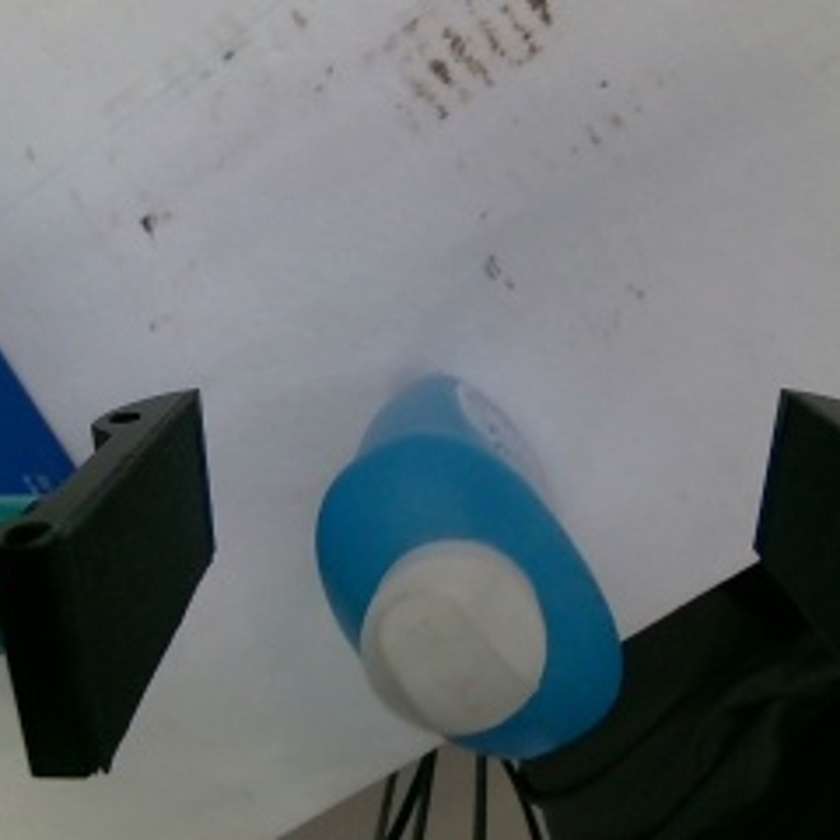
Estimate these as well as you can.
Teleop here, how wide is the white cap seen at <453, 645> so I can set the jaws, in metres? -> The white cap seen at <453, 645>: about 0.031 metres.
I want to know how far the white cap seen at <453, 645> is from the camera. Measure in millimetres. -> 127 millimetres, roughly.
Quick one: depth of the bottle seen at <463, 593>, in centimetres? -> That's 12.9 centimetres.
